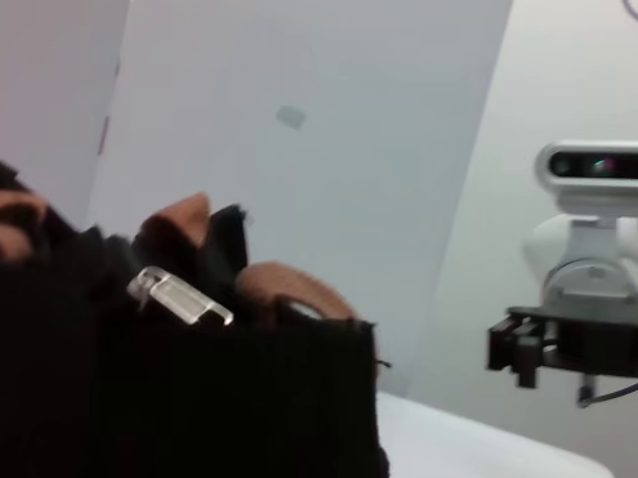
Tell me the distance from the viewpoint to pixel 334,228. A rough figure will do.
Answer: Its depth is about 3 ft.
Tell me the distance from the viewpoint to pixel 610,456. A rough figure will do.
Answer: Its depth is about 8 ft.
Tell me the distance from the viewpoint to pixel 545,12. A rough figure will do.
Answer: Its depth is about 7 ft.
